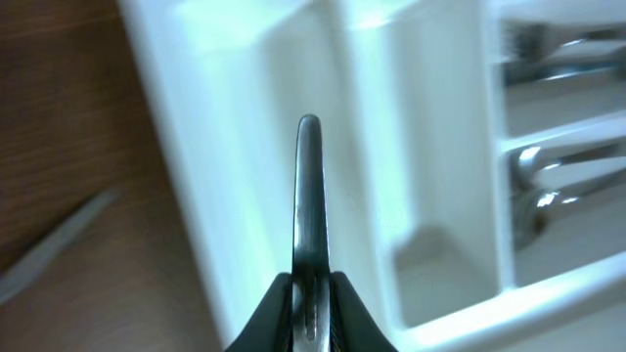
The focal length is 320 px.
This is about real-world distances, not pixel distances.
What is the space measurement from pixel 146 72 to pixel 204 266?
12.4cm

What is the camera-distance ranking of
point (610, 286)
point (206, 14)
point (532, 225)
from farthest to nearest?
1. point (610, 286)
2. point (532, 225)
3. point (206, 14)

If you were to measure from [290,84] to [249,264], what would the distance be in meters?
0.121

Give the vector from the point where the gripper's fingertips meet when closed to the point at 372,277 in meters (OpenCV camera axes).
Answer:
(0.040, 0.033, 0.116)

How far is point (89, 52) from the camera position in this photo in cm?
17.4

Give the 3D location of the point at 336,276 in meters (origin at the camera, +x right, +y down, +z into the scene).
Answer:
(0.006, 0.028, 0.088)

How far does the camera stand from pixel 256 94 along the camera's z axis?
0.193 m

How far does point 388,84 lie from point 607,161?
194mm

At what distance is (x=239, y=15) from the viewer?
172 mm

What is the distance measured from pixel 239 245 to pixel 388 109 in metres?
0.134

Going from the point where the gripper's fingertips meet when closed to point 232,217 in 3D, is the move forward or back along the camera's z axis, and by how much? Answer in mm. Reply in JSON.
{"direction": "forward", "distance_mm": 112}

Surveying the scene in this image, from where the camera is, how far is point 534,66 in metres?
0.219

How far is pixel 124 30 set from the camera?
0.176 metres

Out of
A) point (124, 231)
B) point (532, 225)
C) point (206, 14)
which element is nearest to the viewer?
point (206, 14)

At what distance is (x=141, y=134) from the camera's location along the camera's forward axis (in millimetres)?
187

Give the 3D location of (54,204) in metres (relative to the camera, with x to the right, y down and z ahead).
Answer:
(-0.151, 0.016, 0.183)

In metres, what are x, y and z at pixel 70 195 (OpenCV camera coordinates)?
(-0.142, 0.011, 0.184)

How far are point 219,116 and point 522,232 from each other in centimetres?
23.2

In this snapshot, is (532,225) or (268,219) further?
(532,225)

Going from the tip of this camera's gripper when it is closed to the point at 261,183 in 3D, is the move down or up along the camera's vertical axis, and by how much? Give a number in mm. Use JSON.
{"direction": "up", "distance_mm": 29}

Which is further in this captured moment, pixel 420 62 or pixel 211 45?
pixel 420 62

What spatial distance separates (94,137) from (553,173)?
0.311 metres

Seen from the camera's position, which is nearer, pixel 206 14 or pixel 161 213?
pixel 206 14

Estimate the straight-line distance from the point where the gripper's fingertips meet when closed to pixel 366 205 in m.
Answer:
0.120

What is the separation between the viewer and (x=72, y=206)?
185mm

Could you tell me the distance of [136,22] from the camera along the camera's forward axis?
0.576ft

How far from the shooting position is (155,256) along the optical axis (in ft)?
0.656
